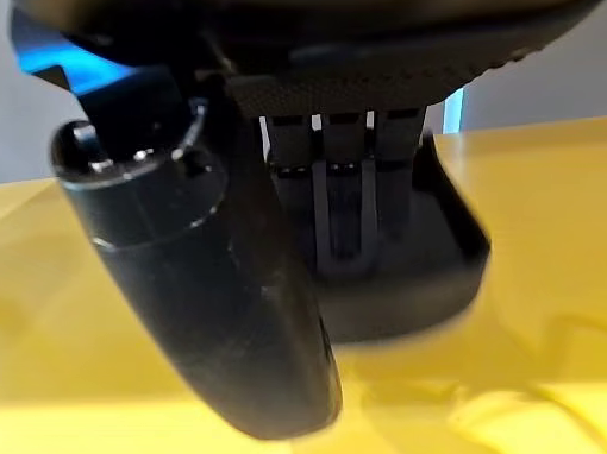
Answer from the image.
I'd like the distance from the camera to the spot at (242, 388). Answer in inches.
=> Approximately 2.6in.
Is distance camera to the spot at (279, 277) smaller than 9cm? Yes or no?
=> Yes.
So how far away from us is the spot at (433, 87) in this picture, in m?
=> Approximately 0.069m.
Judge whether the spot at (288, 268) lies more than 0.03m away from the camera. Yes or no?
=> Yes.
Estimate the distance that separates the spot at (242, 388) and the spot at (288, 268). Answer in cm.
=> Approximately 2.4cm.
